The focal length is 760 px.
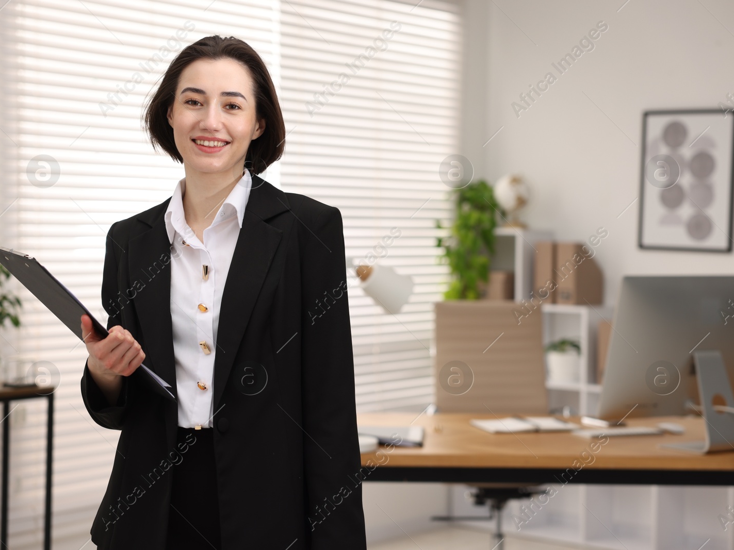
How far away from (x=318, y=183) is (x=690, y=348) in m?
2.32

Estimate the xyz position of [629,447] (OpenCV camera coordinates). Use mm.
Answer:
(896, 589, 2632)

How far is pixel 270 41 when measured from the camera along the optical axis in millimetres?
4007

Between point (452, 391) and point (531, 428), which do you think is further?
point (452, 391)

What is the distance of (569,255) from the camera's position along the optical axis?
4.49 meters

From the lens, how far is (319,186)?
4.29m

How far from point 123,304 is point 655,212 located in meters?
3.69

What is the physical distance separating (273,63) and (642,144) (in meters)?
2.15

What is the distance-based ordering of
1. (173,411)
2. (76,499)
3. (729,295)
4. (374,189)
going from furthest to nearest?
1. (374,189)
2. (76,499)
3. (729,295)
4. (173,411)

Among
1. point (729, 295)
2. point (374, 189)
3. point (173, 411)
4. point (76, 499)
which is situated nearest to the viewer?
point (173, 411)

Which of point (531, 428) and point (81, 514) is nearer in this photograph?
point (531, 428)

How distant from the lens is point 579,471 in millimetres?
2456

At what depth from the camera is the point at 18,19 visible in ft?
10.2

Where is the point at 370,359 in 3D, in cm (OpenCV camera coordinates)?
(2, 50, 454)

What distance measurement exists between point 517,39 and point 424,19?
2.11 feet

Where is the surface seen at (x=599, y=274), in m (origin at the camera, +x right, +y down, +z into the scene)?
(1.39, 0.00, 4.58)

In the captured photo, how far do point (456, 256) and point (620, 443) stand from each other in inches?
89.6

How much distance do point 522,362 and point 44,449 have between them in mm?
2170

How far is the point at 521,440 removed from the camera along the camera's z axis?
270cm

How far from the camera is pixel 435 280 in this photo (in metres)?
5.02

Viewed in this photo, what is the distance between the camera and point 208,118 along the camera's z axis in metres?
1.38

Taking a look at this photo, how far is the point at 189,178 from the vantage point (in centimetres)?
148

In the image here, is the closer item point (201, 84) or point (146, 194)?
point (201, 84)
